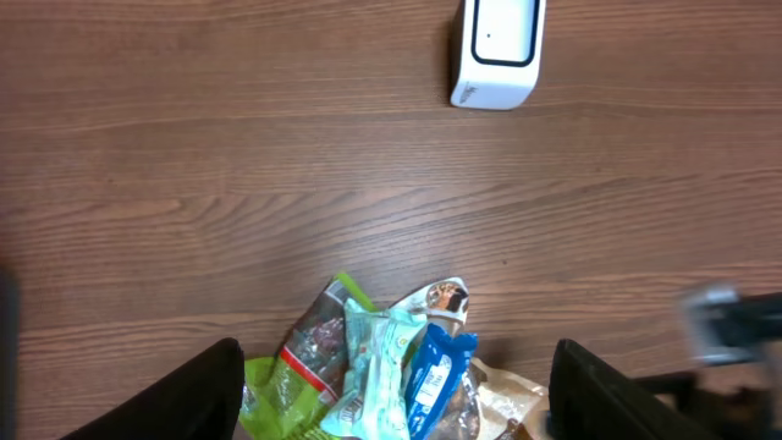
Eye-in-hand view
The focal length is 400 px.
1. How big is the sideways gap from the hand to the blue packet at (438,366), and which way?
A: 4.0 cm to the right
B: 4.0 cm to the left
A
2. Which way, up or down in the wrist camera picture, should the jaws move so they point straight at the blue packet at (438,366)?
A: down
B: up
A
3. Along the approach axis only, how far from the fingertips to the blue packet at (438,366)?
A: 18.6 cm
B: 31.6 cm
A
